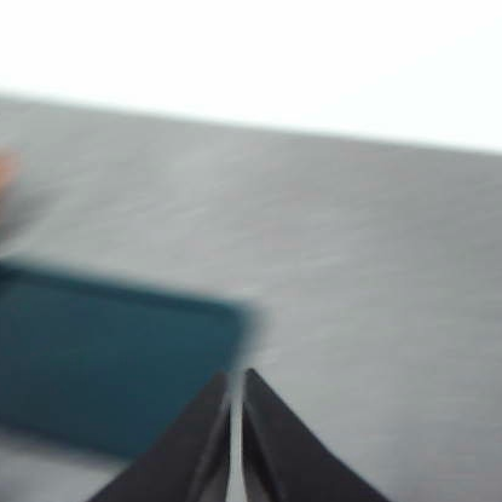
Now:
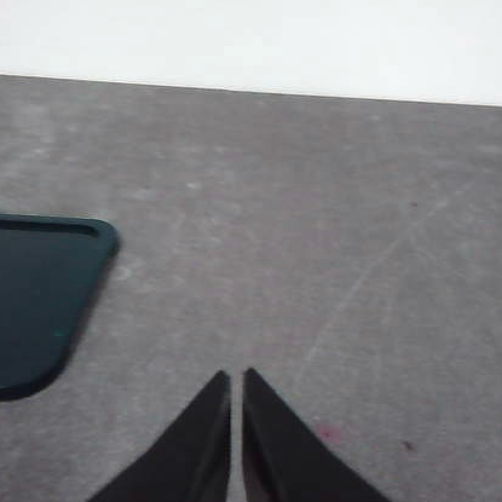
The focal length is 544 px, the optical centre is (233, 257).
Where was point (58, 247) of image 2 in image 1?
[204, 327]
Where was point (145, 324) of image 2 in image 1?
hidden
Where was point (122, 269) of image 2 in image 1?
[254, 356]
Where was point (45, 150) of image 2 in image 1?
[193, 211]
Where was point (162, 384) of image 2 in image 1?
hidden
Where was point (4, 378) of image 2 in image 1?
hidden
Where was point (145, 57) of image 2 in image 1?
[283, 107]
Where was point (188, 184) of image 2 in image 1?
[312, 262]
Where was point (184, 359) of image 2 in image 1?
hidden
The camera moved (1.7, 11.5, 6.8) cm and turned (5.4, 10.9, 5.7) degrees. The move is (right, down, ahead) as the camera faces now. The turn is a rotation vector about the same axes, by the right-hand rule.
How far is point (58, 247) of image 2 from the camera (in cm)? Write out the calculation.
In image 1: (204, 327)
Lens distortion: small
Without the rotation = (204, 327) rotated by (-5.4, -10.9, -5.7) degrees = (107, 391)
Parallax in y = 391 - 247 = 144 px
Pixels from centre = 391 - 257 = 134 px
Depth = (focal length * move down - pixels from centre * move ahead) / parallax = (544 * 11.5 - 134 * 6.8) / 144 = (6256 - 911.2) / 144 = 5344.8 / 144 = 37.1 cm
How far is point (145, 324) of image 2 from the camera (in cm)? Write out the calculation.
In image 1: hidden, so can't triangulate
Estimated depth ≈ 31.3 cm
